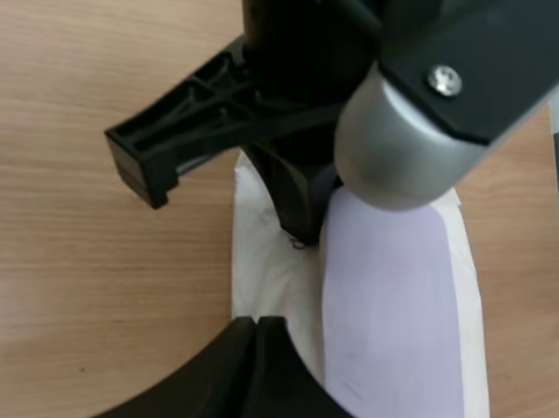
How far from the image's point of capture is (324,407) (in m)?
0.069

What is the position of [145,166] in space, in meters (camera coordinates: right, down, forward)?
(-0.037, -0.012, 0.129)

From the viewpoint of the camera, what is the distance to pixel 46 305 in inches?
8.12

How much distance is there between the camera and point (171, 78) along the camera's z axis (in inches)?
9.54

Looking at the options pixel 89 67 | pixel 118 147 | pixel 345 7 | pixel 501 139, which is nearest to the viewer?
pixel 501 139

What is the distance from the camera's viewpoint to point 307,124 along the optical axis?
147 mm

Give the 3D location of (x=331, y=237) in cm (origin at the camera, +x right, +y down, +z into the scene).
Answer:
(2.2, 1.2, 18.9)

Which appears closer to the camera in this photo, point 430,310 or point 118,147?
point 118,147

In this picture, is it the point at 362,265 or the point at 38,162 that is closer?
the point at 362,265

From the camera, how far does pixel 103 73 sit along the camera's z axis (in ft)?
0.752

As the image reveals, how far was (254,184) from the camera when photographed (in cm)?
24.7

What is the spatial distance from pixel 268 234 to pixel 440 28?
16.8 centimetres

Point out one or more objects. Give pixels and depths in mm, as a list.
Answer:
- smooth lilac plastic lid (394,324): 188 mm
- pale wooden counter (52,103): 218 mm

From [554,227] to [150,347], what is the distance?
32.0 centimetres

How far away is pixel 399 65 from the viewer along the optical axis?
0.081m

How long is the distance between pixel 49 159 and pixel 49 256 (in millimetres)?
45

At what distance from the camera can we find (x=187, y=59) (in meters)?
0.247
